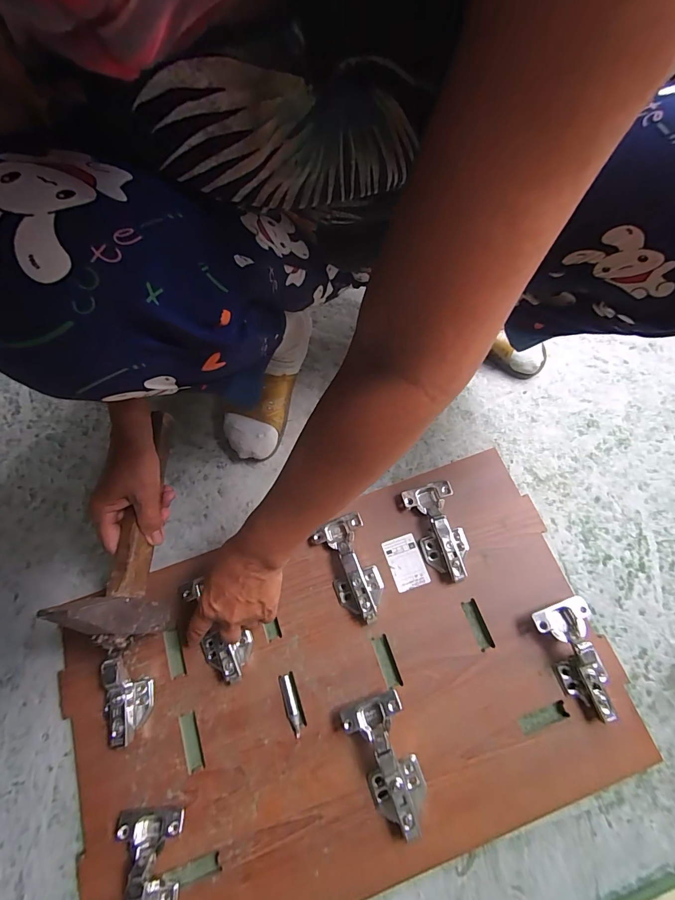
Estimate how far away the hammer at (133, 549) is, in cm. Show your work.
Opposite edges: (162, 412), (41, 619)
True size across the line of sight ~ 25.0 cm
Size in the image = sqrt((162 - 41)**2 + (619 - 412)**2) = 240 px
Focal length ~ 400 px
Depth = focal length * true size / size in the image = 400 * 25.0 / 240 = 41.7 cm
